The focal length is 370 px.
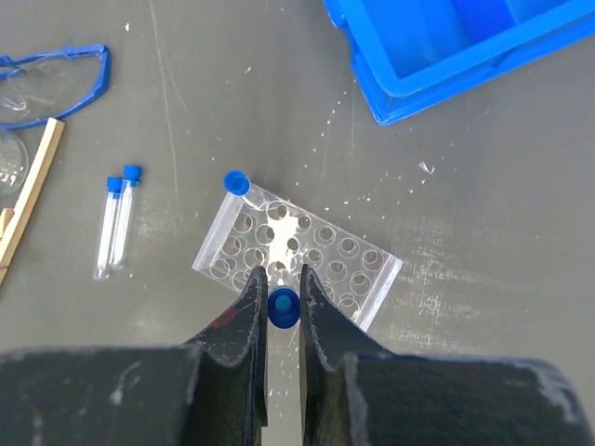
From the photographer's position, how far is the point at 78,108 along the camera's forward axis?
311 millimetres

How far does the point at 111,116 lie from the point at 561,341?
40.3 cm

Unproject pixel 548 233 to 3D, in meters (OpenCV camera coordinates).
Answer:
(0.189, 0.006, 0.270)

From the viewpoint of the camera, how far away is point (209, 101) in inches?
11.76

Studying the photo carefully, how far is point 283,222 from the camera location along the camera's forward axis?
0.963 ft

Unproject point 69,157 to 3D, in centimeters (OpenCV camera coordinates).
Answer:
(-19.9, -6.0, 31.4)

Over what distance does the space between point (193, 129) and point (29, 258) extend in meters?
0.189

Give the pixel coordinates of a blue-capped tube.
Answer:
(284, 308)

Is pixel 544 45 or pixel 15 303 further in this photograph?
pixel 15 303

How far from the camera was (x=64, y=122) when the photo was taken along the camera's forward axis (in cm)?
31.3

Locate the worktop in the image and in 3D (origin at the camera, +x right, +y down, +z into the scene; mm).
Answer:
(465,186), at (128, -30, 276)

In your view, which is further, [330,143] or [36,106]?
[36,106]

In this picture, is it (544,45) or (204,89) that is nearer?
(544,45)

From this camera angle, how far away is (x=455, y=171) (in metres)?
0.277

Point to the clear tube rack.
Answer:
(325, 261)

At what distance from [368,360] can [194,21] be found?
33.4cm

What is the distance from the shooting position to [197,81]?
0.983 feet

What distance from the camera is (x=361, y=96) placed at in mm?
285

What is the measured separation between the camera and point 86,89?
1.019 ft

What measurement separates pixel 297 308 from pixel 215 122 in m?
0.235
